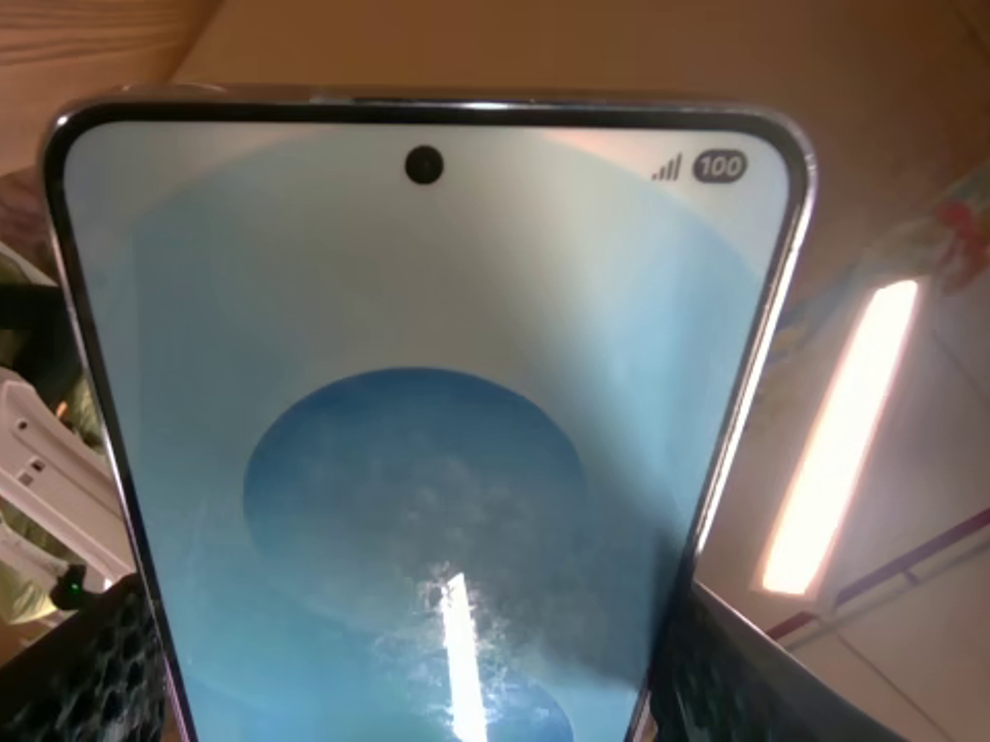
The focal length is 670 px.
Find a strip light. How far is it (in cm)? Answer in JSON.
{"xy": [828, 473], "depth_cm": 182.6}
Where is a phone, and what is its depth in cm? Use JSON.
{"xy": [423, 299], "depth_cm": 7.1}
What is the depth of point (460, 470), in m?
0.080
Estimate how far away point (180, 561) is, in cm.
8.5
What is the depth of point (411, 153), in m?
0.063
